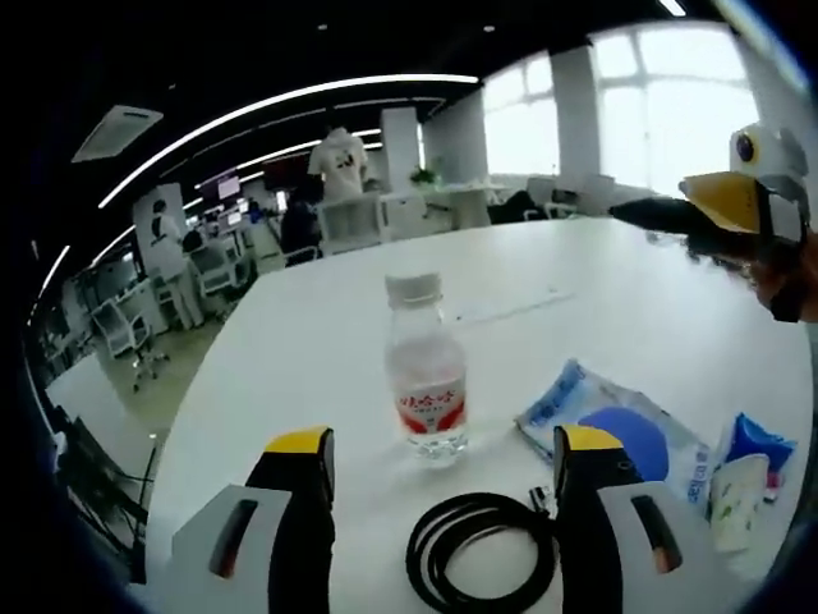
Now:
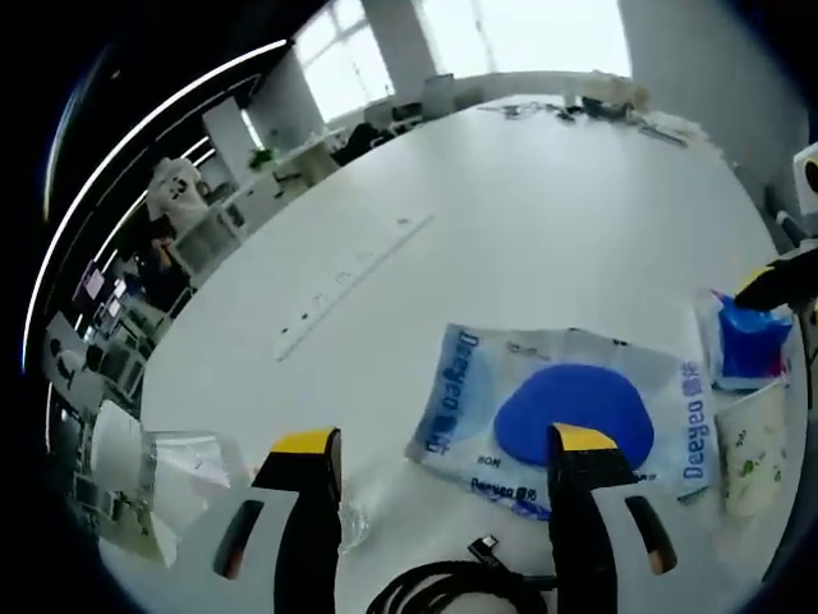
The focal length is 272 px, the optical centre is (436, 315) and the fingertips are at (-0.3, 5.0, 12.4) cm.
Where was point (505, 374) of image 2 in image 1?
[591, 401]
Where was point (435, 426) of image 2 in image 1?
[542, 411]
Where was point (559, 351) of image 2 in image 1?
[627, 401]
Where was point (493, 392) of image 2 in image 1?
[580, 408]
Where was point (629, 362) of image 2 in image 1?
[667, 426]
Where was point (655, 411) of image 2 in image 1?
[673, 461]
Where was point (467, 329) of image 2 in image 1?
[580, 367]
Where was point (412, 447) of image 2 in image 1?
[521, 417]
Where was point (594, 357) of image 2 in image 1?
[647, 413]
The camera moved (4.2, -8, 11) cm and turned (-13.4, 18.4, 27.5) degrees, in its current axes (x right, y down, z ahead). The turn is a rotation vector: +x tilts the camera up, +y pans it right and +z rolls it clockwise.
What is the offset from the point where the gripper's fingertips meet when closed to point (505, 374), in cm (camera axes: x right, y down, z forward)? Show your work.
In image 1: (591, 401)
Lens distortion: significant, but it mostly cancels in the depth
With the camera's turn undone = (591, 401) rotated by (13.4, -18.4, -27.5) degrees = (496, 280)
Shift in y = 280 - 374 = -94 px
Pixels from centre = 280 - 315 = -35 px
Depth = (focal length * move down - pixels from centre * move ahead) / shift = (272 * (-8) - (-35) * 11) / (-94) = (-2176 - (-385)) / (-94) = -1791 / (-94) = 19.1 cm
Right of the camera ~ 5.0 cm
Down from the camera ~ 4.2 cm
From the fingertips = (right, down, depth) - fingertips = (5.0, 4.2, 19.1) - (-0.3, 5.0, 12.4) = (5.3, -0.8, 6.7) cm
Would the fingertips close on that exact spot? no
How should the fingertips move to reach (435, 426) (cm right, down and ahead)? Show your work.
In image 1: (542, 411)
Lens distortion: small
With the camera's turn undone = (542, 411) rotated by (13.4, -18.4, -27.5) degrees = (464, 308)
Shift in y = 308 - 426 = -118 px
Pixels from centre = 308 - 315 = -7 px
Depth = (focal length * move down - pixels from centre * move ahead) / shift = (272 * (-8) - (-7) * 11) / (-118) = (-2176 - (-77)) / (-118) = -2099 / (-118) = 17.8 cm
Right of the camera ~ -0.1 cm
Down from the camera ~ 7.7 cm
From the fingertips = (right, down, depth) - fingertips = (-0.1, 7.7, 17.8) - (-0.3, 5.0, 12.4) = (0.2, 2.7, 5.4) cm
Would the fingertips close on that exact spot? no
